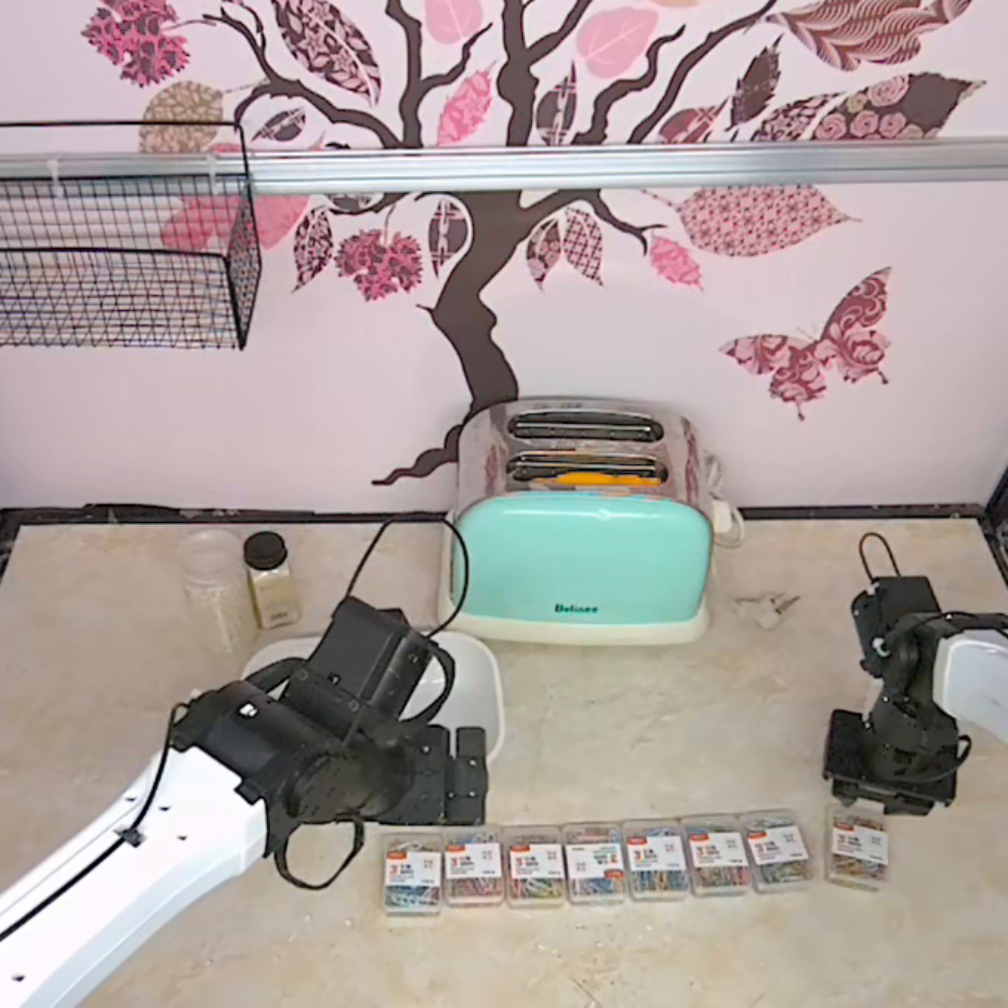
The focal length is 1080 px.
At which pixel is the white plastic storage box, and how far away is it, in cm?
(472, 695), 106.4 cm
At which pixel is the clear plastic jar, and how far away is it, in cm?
(218, 595), 104.9 cm
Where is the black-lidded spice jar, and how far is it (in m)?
(267, 561), 1.070 m
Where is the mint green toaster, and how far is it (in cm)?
(587, 519), 99.3 cm
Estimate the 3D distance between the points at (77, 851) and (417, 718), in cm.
24.2
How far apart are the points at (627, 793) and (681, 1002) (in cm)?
19.7
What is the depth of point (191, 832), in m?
0.508
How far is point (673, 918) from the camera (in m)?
0.927
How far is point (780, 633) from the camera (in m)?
1.124
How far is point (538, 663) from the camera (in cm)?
110.8
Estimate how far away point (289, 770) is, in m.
0.543
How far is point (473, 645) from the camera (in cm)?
103.7
